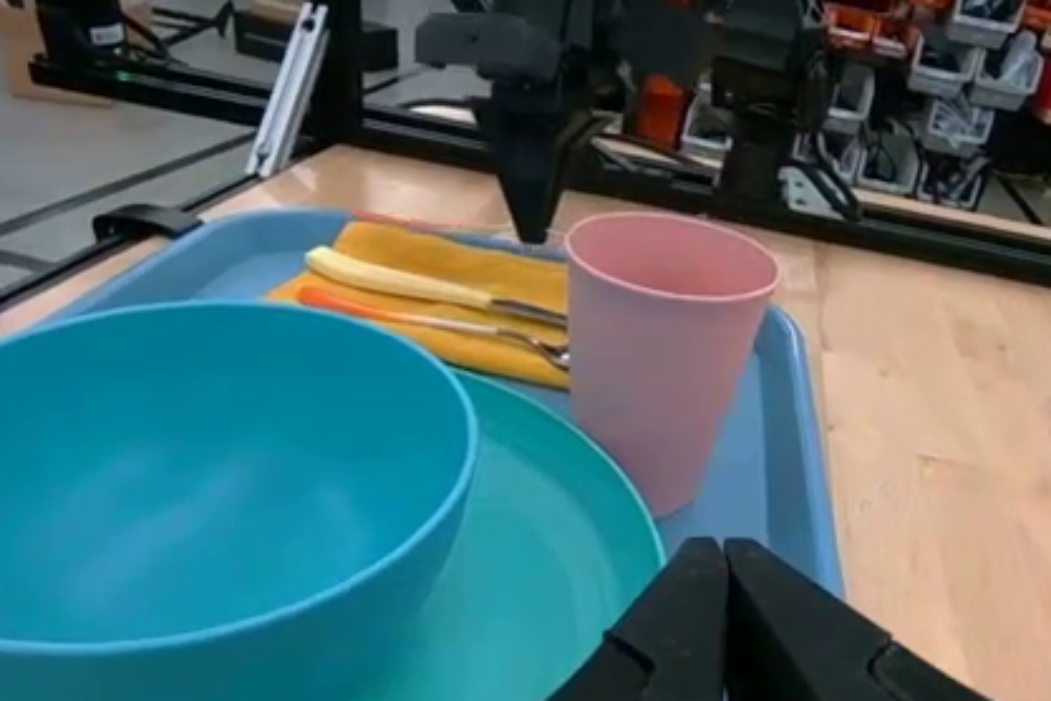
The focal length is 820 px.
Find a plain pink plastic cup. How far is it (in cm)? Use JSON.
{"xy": [686, 263], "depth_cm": 33.7}
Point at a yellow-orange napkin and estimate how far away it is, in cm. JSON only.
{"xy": [512, 276], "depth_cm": 48.0}
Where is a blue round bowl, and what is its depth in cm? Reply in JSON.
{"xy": [147, 503], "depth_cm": 26.3}
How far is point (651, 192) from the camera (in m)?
0.68
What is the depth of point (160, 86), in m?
0.69
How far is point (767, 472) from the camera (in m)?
0.38
